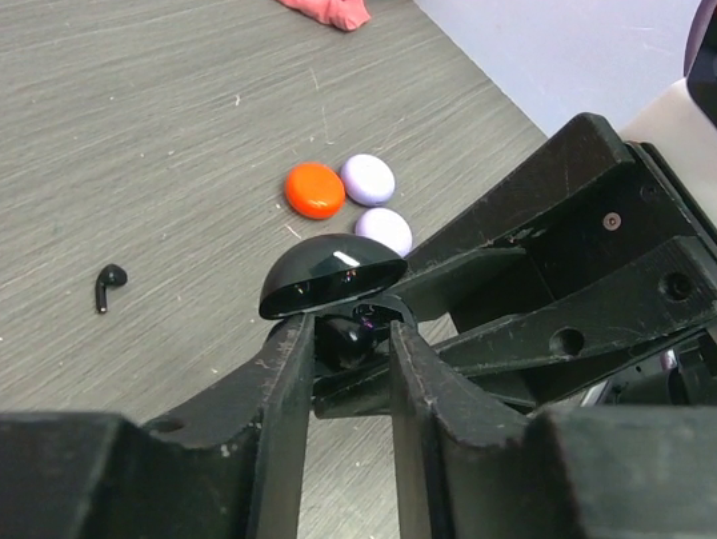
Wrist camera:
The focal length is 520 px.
Depth reading at the spot at (331, 323)? A rough figure will do.
Its depth is about 6 inches.
Say which is more distant from the camera: the orange round case located at (316, 190) or the spot at (433, 318).
Farther: the orange round case located at (316, 190)
Tell me how much more distant the spot at (416, 304) is than the spot at (451, 383). A rough figure will do.
Close to 4 inches.
Distance of the spot at (668, 287) from the lens? A rough figure will do.
The camera is 6 inches from the spot at (668, 287).
